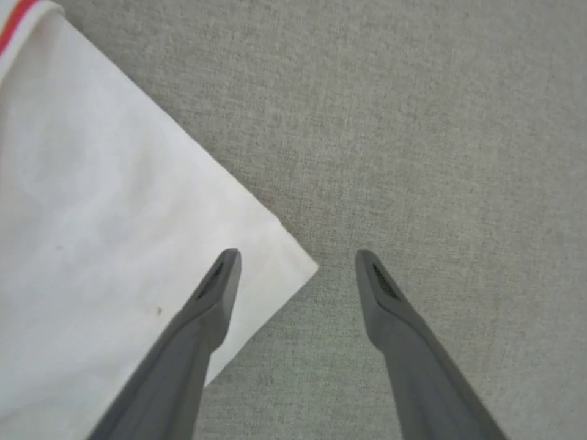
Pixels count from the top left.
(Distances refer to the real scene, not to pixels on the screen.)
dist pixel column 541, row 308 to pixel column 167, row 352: 17.7 centimeters
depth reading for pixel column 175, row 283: 11.4 centimeters
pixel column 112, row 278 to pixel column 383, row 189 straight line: 11.5 centimeters
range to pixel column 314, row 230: 12.6 centimeters
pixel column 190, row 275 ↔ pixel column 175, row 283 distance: 0.6 centimeters
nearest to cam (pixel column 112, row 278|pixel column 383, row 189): pixel column 112, row 278
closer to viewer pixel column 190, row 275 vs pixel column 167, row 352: pixel column 167, row 352
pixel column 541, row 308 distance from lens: 14.6 centimeters
